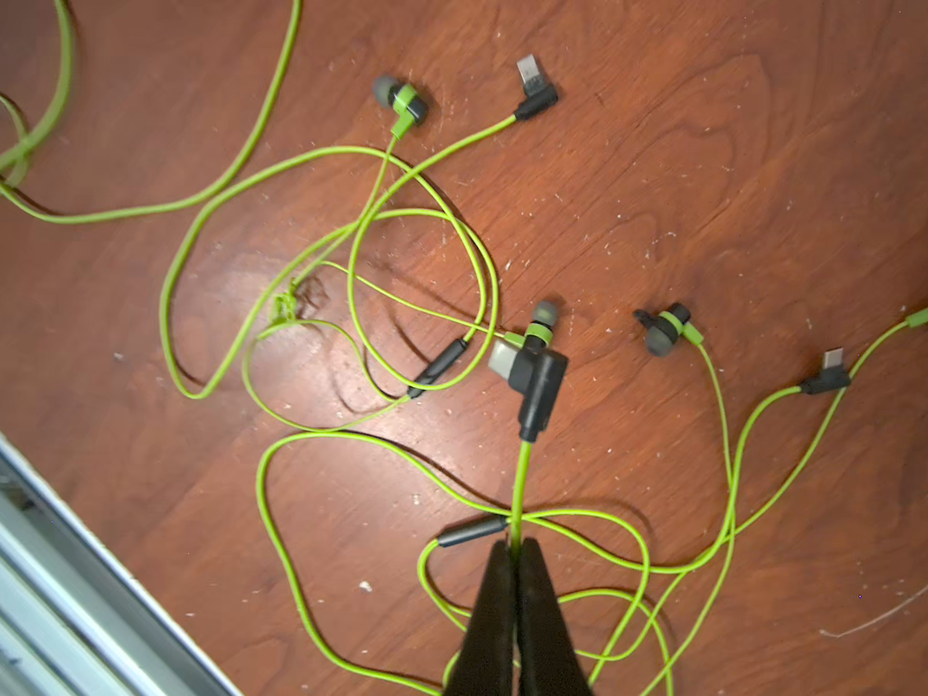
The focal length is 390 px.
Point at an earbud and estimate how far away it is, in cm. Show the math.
Position in the image: (670, 325)
Edges: (645, 335), (689, 319)
Apparent span = √((689 - 645)² + (335 - 319)²) = 47 px
Real span ≈ 2.1 cm
Distance from the camera = focal length · real span / apparent span = 390 · 2.1 / 47 = 17.4 cm
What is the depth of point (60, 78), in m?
0.182
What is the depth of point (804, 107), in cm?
16.4
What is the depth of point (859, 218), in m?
0.168
